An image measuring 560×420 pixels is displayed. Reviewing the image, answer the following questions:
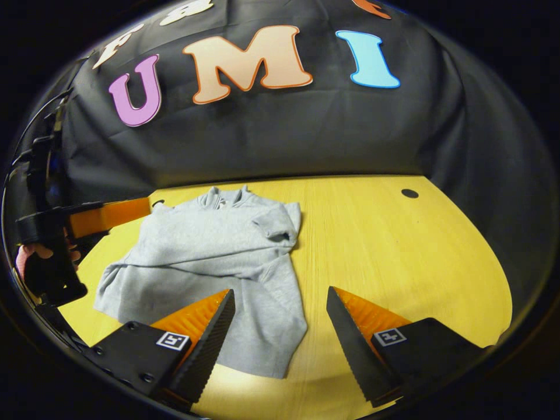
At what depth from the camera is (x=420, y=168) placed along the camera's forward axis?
0.504 meters

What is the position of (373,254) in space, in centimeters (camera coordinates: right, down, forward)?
(16.0, 8.5, 28.3)

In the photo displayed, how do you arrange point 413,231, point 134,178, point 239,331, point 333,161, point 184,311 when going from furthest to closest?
point 134,178
point 333,161
point 413,231
point 239,331
point 184,311

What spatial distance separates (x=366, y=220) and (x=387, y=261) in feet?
0.409

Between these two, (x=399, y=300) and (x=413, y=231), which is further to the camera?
(x=413, y=231)

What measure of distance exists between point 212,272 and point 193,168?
0.459 metres

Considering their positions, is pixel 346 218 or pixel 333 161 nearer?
pixel 346 218

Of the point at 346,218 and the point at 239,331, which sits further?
the point at 346,218

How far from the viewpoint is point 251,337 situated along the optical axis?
18.5cm

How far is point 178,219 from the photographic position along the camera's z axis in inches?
15.98

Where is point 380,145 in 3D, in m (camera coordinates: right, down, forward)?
(0.309, -0.227, 0.484)

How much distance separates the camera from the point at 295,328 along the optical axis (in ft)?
0.637

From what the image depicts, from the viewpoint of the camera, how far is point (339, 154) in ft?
1.712

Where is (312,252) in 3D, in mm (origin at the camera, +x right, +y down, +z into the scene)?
(57, 84, 311)

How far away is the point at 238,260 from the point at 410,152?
613 mm

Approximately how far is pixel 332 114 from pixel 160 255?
591 mm

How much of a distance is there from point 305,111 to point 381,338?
22.12 inches

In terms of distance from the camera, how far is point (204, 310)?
0.333 feet

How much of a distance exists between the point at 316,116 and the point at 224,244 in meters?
0.451

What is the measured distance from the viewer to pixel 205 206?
0.479 meters

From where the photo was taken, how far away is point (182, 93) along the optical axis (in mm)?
420

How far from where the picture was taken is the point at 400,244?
0.950ft

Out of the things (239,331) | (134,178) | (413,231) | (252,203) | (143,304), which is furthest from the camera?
(134,178)
